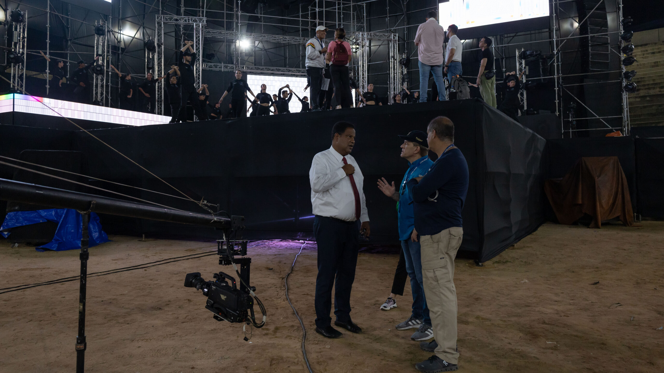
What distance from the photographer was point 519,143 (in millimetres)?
7508

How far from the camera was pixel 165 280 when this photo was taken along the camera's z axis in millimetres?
5023

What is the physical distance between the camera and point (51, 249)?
719 cm

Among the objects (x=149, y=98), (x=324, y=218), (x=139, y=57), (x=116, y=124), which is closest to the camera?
(x=324, y=218)

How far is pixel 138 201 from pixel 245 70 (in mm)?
9203

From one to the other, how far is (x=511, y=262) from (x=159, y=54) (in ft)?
50.7

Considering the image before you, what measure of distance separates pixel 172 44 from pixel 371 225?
1622 centimetres

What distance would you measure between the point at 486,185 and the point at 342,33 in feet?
12.0

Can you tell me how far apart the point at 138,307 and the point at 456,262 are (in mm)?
4091

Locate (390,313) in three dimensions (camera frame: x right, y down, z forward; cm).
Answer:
(55, 120, 383)

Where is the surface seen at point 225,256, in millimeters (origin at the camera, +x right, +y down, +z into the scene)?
(-660, 432, 2508)

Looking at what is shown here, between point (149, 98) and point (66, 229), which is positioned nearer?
point (66, 229)

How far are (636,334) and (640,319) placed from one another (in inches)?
18.6

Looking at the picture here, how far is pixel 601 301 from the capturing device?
4.12 metres

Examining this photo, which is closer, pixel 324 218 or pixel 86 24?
pixel 324 218

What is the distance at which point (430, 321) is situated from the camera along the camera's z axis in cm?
319

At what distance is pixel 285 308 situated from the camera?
3930 mm

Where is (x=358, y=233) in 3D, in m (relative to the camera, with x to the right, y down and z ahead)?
(0.22, 0.40, 3.44)

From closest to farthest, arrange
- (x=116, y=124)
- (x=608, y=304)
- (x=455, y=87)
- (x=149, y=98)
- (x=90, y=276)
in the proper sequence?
(x=608, y=304) → (x=90, y=276) → (x=455, y=87) → (x=116, y=124) → (x=149, y=98)

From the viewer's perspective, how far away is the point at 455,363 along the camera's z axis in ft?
8.45

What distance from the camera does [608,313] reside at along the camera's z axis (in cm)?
376

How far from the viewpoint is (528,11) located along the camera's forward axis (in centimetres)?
1392

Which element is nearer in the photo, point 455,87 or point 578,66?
point 455,87
